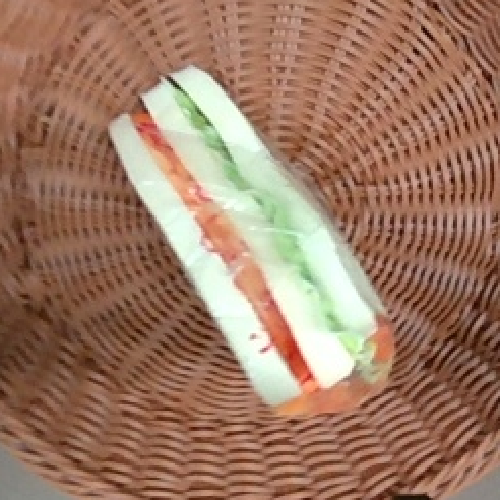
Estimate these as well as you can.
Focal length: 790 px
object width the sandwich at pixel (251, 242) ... 5.0cm
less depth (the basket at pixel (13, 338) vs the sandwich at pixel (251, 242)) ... the sandwich
